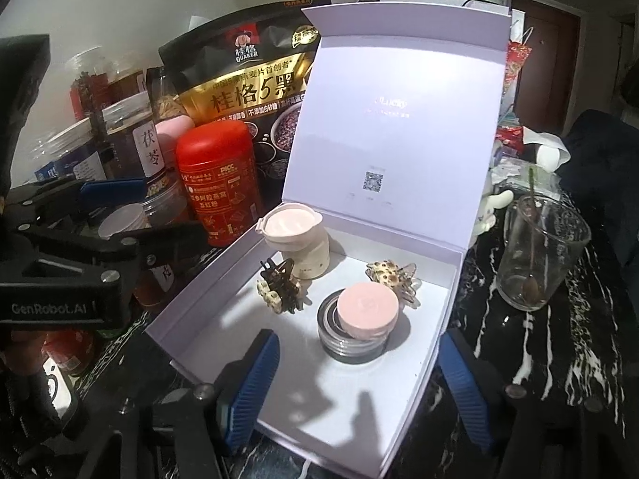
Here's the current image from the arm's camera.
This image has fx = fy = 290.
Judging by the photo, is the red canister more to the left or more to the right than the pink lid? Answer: left
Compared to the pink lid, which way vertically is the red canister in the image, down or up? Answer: up
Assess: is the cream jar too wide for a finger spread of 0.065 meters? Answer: no
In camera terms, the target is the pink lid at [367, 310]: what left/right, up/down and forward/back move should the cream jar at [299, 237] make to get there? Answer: right by 0.064 meters, then down by 0.061 meters, then back by 0.044 meters
